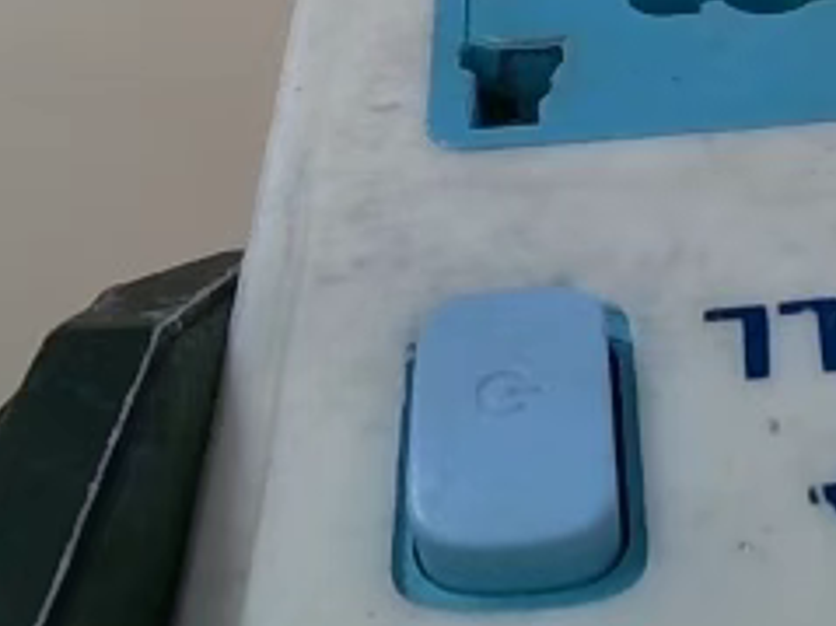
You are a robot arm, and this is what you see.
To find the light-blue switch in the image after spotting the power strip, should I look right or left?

left

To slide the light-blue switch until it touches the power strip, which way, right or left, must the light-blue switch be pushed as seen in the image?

right

